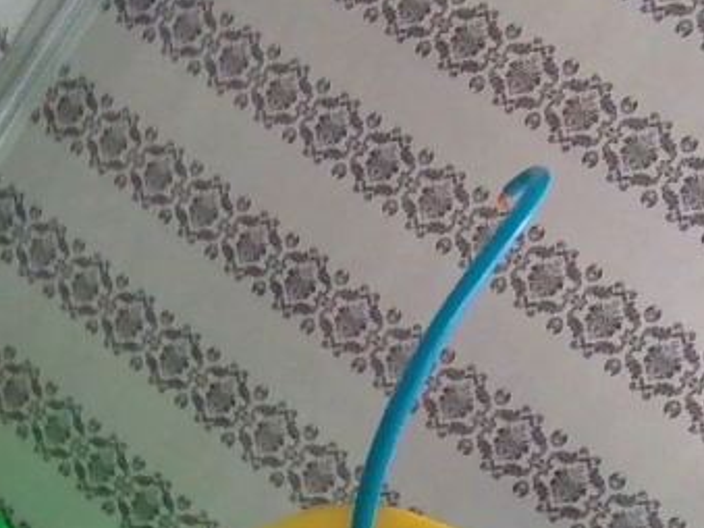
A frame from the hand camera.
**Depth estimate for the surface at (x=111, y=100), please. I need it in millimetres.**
It's 808 mm away.

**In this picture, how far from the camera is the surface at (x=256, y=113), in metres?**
It's roughly 0.774 m from the lens.

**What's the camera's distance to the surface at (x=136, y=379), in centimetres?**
80.2 cm or so.

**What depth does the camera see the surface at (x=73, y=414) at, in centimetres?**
81.7 cm.

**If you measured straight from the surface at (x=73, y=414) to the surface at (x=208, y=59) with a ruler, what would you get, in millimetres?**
Somewhere around 376 mm.

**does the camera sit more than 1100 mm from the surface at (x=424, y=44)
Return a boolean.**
false

